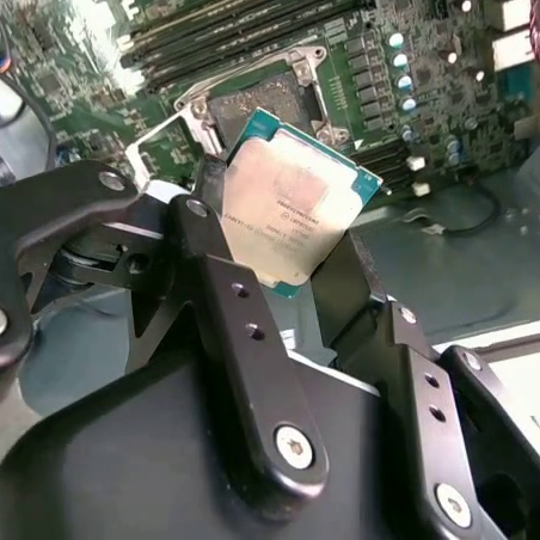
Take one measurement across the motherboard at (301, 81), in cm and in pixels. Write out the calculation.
Actual size ≈ 32.0 cm
Endpoints: (20, 81), (529, 81)
Size in the image = 529 - 20 = 509 px
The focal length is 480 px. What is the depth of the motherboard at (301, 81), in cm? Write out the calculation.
Depth = focal length * actual size / size in the image = 480 * 32.0 / 509 = 30.2 cm
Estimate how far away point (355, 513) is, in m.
0.065
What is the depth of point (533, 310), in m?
0.222
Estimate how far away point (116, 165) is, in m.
0.340
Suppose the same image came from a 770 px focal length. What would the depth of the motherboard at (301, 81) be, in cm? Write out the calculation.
Depth = focal length * actual size / size in the image = 770 * 32.0 / 509 = 48.4 cm
